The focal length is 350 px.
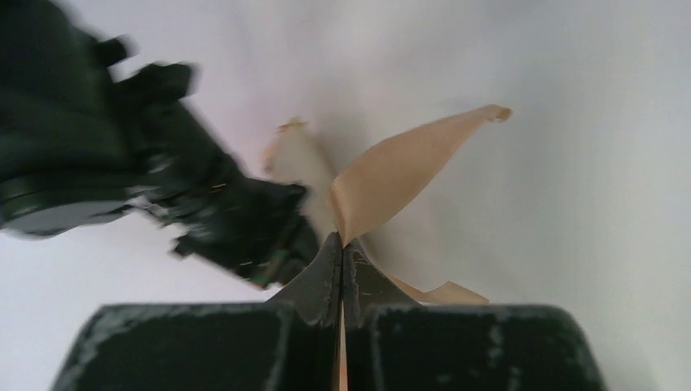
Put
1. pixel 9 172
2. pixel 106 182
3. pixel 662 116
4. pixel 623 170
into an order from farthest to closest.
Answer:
pixel 623 170, pixel 662 116, pixel 106 182, pixel 9 172

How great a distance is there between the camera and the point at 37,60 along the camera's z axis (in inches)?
4.48

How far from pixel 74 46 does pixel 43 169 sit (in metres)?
0.049

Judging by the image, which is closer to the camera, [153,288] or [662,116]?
[662,116]

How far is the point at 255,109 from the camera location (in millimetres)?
648

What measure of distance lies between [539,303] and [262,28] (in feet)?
1.836

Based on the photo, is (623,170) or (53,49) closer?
(53,49)

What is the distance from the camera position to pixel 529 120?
0.263 meters

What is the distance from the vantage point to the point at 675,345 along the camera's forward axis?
0.226 m

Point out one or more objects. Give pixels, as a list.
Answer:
- ribbon (407, 163)

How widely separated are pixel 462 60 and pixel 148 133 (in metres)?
0.246

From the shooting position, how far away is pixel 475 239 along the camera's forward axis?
33.9 centimetres

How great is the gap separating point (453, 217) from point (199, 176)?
24.9cm

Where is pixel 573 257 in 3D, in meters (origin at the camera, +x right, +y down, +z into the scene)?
(0.172, 0.046, 0.265)

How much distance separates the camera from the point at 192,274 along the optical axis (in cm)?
61.2

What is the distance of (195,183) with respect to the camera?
0.200 metres

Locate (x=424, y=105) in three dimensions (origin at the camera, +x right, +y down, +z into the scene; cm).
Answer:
(7.6, -9.0, 34.3)

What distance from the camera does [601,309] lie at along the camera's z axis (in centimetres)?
25.8
